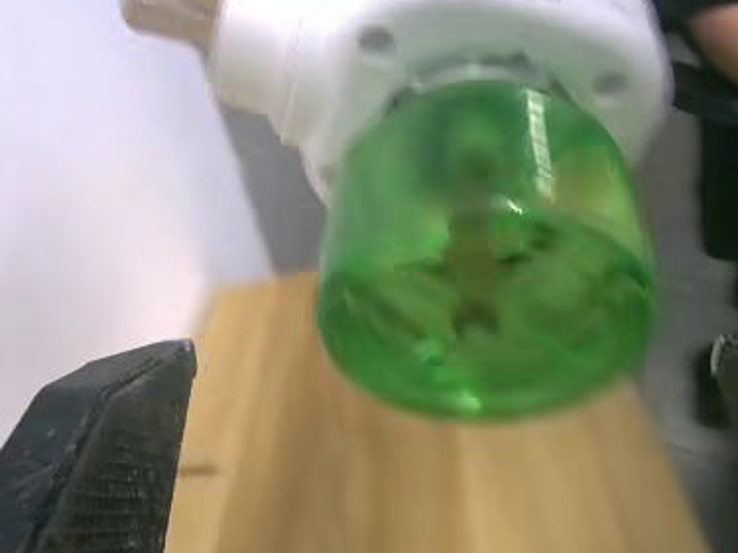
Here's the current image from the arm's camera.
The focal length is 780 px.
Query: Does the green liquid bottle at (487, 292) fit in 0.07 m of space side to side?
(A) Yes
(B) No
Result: A
